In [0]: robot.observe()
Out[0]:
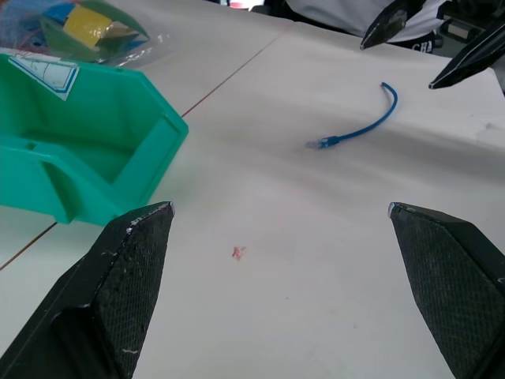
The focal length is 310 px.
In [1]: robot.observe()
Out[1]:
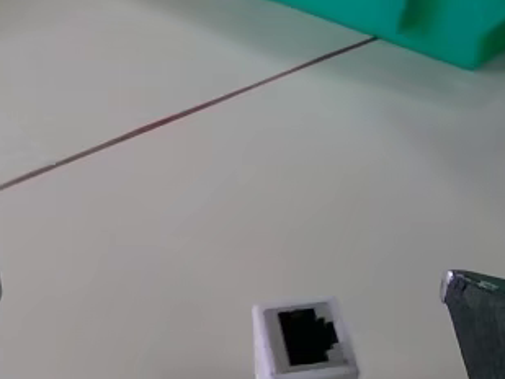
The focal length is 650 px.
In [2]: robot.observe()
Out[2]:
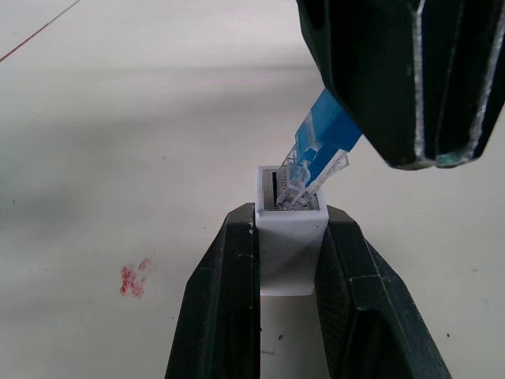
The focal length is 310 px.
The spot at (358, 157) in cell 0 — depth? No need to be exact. 0.34m.
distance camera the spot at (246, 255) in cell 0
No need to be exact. 0.23m.
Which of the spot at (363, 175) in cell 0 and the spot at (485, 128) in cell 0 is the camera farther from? The spot at (485, 128) in cell 0.
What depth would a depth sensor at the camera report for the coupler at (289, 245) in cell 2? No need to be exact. 0.08m.
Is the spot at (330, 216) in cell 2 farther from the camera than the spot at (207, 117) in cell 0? No.
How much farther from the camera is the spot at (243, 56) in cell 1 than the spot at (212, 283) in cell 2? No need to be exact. 0.22m.
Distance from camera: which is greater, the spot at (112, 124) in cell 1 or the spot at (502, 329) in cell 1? The spot at (112, 124) in cell 1.
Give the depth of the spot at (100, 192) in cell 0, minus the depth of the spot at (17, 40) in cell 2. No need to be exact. -0.06m.
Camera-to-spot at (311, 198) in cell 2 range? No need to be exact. 0.08m.
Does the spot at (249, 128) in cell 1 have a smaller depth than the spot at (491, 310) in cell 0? No.
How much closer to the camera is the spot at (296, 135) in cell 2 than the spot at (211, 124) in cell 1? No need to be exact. 0.18m.
